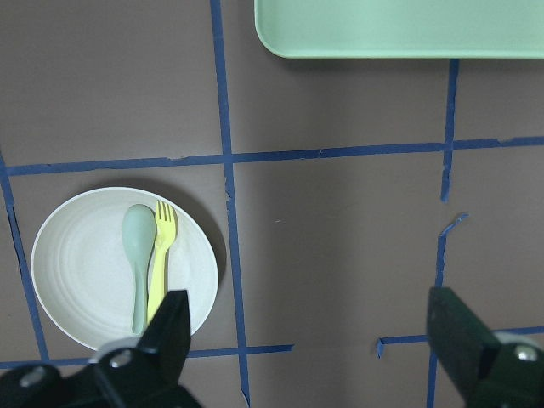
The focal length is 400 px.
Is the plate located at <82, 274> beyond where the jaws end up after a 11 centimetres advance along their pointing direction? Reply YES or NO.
YES.
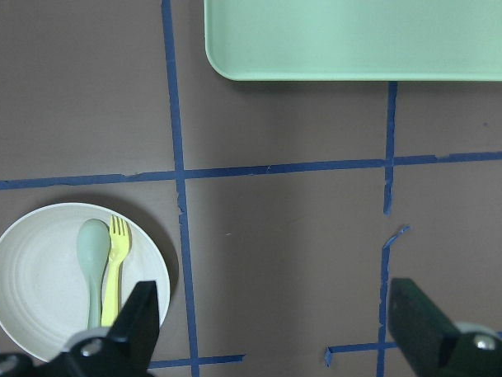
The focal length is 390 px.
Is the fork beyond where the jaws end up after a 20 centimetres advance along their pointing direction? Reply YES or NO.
YES.
